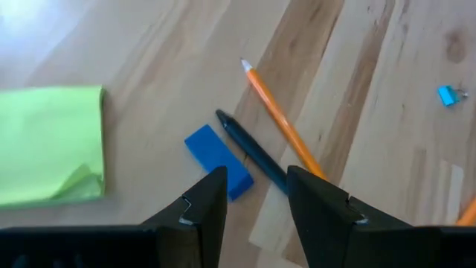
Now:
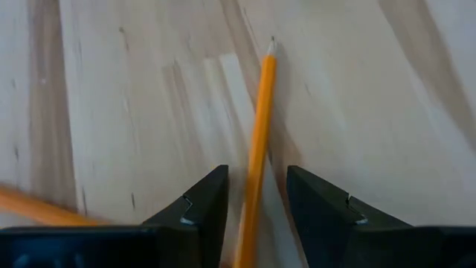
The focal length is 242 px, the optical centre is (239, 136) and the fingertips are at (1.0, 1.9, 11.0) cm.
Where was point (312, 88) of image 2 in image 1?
out of view
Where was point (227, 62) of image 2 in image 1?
[456, 172]
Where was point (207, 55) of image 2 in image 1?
[445, 159]
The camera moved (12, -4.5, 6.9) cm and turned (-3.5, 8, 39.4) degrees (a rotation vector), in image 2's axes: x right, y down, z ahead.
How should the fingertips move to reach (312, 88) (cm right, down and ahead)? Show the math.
Same point in image 1: out of view, so can't triangulate
Depth ≈ 12.6 cm
Right of the camera = (x - centre x) × depth / focal length = (312 - 239) × 12.6 / 242 = 3.8 cm
Down from the camera = (y - centre y) × depth / focal length = (88 - 136) × 12.6 / 242 = -2.5 cm
From the fingertips = (right, down, depth) - fingertips = (3.8, -2.5, 12.6) - (1.0, 1.9, 11.0) = (2.8, -4.4, 1.6) cm
Would the fingertips close on that exact spot? no
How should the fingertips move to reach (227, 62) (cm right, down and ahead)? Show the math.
Same point in image 1: (456, 172)
Lens distortion: small
Without the rotation = (456, 172) rotated by (3.5, -8, -39.4) degrees = (377, 34)
Shift in x = 377 - 227 = 150 px
Pixels from centre = 377 - 239 = 138 px
Depth = (focal length × move right - pixels from centre × move ahead) / shift = (242 × 12 - 138 × 6.9) / 150 = (2904 - 952.2) / 150 = 1951.8 / 150 = 13.0 cm
Right of the camera = (x - centre x) × depth / focal length = (227 - 239) × 13.0 / 242 = -0.6 cm
Down from the camera = (y - centre y) × depth / focal length = (62 - 136) × 13.0 / 242 = -4.0 cm
From the fingertips = (right, down, depth) - fingertips = (-0.6, -4.0, 13.0) - (1.0, 1.9, 11.0) = (-1.6, -5.9, 2.0) cm
Would the fingertips close on that exact spot? no
